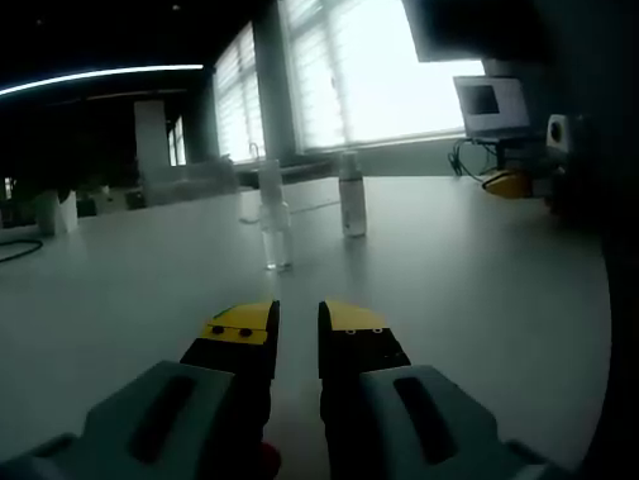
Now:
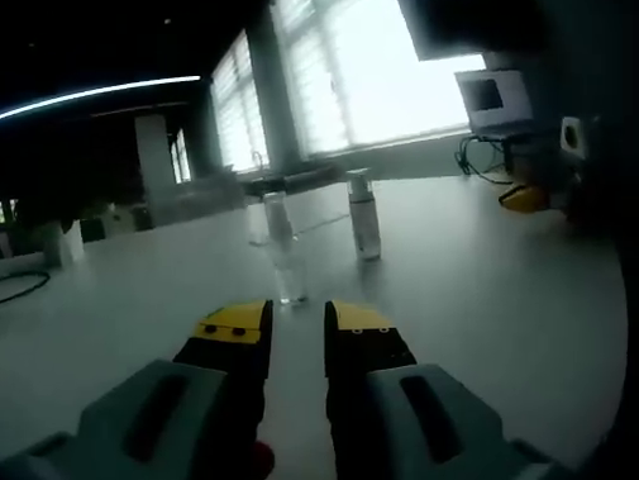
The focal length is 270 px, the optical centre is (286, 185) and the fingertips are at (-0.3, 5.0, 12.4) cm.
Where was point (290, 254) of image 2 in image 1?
[279, 219]
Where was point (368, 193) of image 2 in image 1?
[358, 172]
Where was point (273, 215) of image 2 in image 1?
[265, 180]
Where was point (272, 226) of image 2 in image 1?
[264, 190]
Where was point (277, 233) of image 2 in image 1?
[267, 196]
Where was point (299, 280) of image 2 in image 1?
[285, 249]
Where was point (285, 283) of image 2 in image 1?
[272, 247]
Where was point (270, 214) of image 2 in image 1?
[262, 182]
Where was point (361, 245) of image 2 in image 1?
[347, 222]
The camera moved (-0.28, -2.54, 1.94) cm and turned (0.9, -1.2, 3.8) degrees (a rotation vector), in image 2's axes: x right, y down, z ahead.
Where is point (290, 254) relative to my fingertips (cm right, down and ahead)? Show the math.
Match in image 1: (279, 219)
Lens distortion: too large to triangulate
Depth by eye ≈ 26.3 cm
Right of the camera ≈ 0.4 cm
Down from the camera ≈ 6.9 cm
From the fingertips = (right, down, depth) - fingertips = (0.4, 6.9, 26.3) - (-0.3, 5.0, 12.4) = (0.7, 1.9, 13.9) cm
Between the fingers? no
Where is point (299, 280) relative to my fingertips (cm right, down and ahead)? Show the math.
Match in image 1: (285, 249)
Lens distortion: too large to triangulate
Depth by eye ≈ 26.8 cm
Right of the camera ≈ 1.3 cm
Down from the camera ≈ 9.9 cm
From the fingertips = (right, down, depth) - fingertips = (1.3, 9.9, 26.8) - (-0.3, 5.0, 12.4) = (1.6, 4.9, 14.4) cm
Between the fingers? no
